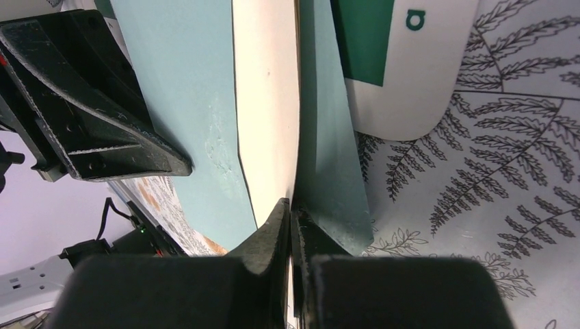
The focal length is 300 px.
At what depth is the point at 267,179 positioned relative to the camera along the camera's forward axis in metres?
0.153

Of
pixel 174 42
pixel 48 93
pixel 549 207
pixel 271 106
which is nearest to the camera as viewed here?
pixel 549 207

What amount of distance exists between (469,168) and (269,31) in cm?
8.5

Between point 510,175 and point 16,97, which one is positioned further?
point 16,97

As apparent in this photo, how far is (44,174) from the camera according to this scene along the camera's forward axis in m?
0.199

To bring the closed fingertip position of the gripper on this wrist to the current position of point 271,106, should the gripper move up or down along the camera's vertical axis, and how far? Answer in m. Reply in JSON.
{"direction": "up", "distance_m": 0.045}

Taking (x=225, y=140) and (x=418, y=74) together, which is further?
(x=225, y=140)

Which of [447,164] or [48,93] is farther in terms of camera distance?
[48,93]

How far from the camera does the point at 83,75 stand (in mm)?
197

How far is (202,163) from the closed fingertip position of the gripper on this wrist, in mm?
75

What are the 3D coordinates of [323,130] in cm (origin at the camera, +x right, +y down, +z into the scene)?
(1.2, -1.5, 11.7)

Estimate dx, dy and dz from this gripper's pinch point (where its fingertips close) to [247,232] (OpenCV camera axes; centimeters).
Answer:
(-3.0, 2.5, 4.9)

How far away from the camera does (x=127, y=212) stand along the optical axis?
0.635 meters

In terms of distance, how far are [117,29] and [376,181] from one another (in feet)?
0.757

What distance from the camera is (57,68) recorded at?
0.562ft

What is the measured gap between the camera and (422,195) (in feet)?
0.332

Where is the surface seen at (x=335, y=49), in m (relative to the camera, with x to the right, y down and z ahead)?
(0.014, -0.039, 0.097)

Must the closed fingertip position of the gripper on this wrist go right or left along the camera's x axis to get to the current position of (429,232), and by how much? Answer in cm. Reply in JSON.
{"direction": "right", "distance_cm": 5.0}

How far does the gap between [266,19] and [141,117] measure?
13.5 cm

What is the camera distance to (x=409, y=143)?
0.096 m

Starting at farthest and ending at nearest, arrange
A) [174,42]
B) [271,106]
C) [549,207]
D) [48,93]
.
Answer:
[48,93], [174,42], [271,106], [549,207]

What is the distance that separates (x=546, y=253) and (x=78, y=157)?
248 millimetres

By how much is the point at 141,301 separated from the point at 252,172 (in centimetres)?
13.2

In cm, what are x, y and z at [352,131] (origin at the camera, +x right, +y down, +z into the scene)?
(2.2, -1.3, 10.7)

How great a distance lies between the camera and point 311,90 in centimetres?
11.3

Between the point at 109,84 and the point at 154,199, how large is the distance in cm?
26.2

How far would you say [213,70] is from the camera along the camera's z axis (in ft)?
0.484
